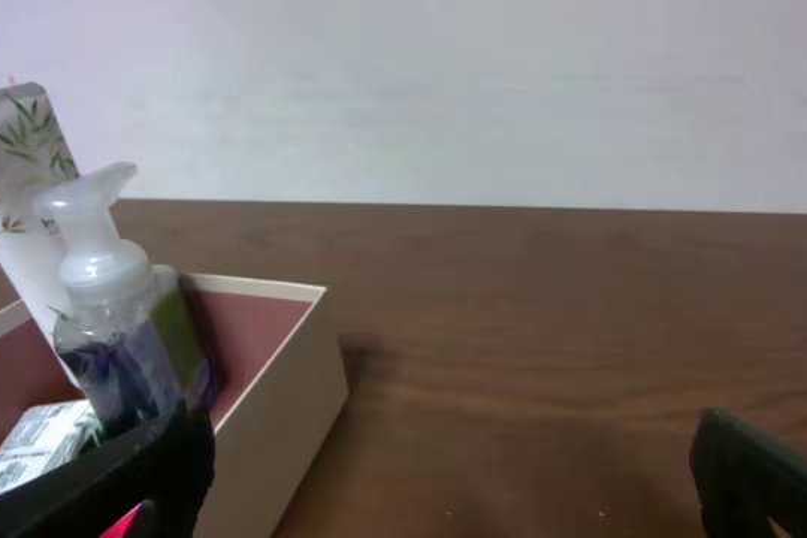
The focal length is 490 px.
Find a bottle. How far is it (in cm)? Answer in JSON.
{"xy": [129, 348], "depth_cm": 25.8}
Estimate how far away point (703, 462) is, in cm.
9.2
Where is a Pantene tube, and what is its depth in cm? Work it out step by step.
Location: (26, 163)
Edges: (27, 84), (27, 305)
Size in the image = 305 - 84 = 221 px
True size: about 12.4 cm
Depth = focal length * true size / size in the image = 490 * 12.4 / 221 = 27.5 cm
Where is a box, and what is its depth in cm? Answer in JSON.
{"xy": [268, 335], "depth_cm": 32.1}
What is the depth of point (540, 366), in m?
0.359
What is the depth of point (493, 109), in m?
0.557
